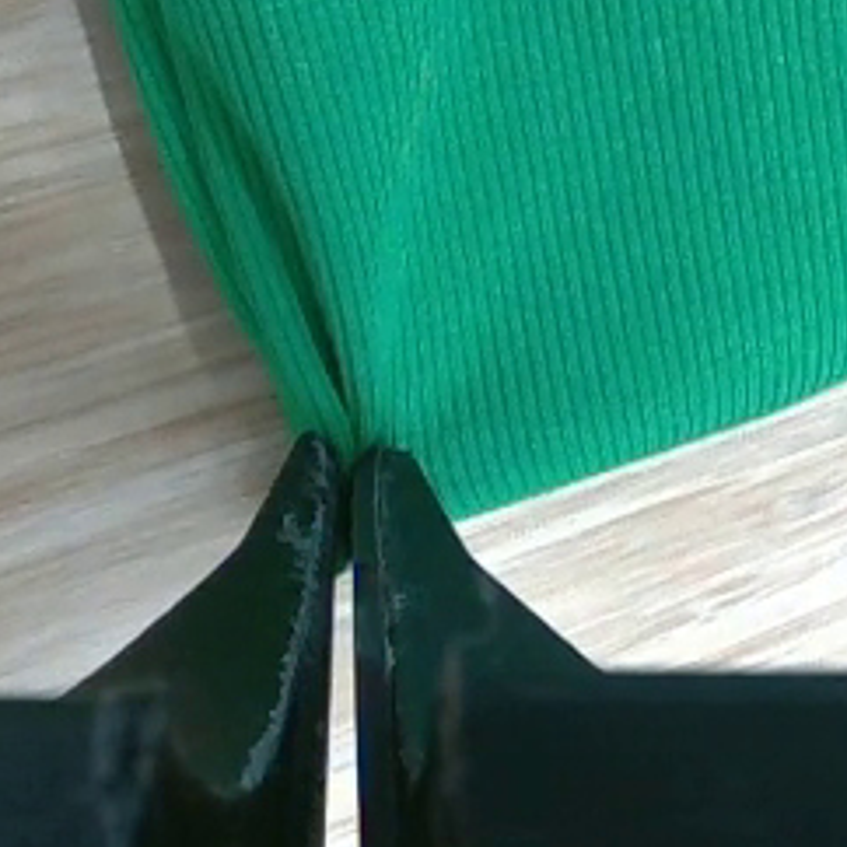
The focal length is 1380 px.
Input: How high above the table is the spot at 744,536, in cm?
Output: Measured up from the table, the spot at 744,536 is at 0.0 cm.
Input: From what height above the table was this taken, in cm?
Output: The camera is 13.3 cm above the table.
